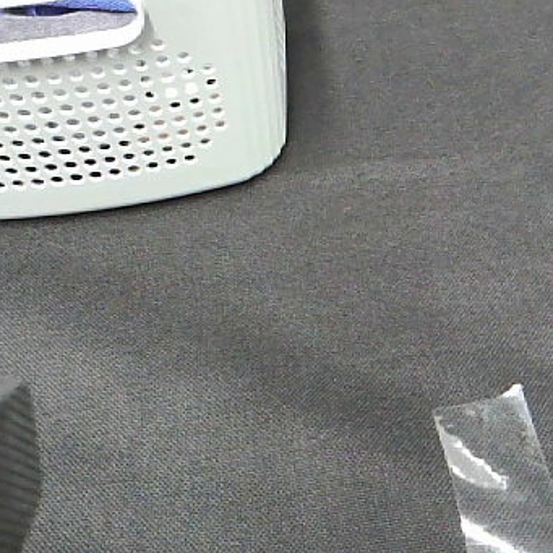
(1) How deep is the basket @ (81, 112) relative to the fingertips, in the gripper's pointing direction? Give it in m.
Solution: 0.30m
(2) The gripper needs to line up with the basket @ (81, 112); what side-to-side move does that take? Give it in m.
Solution: left 0.13m
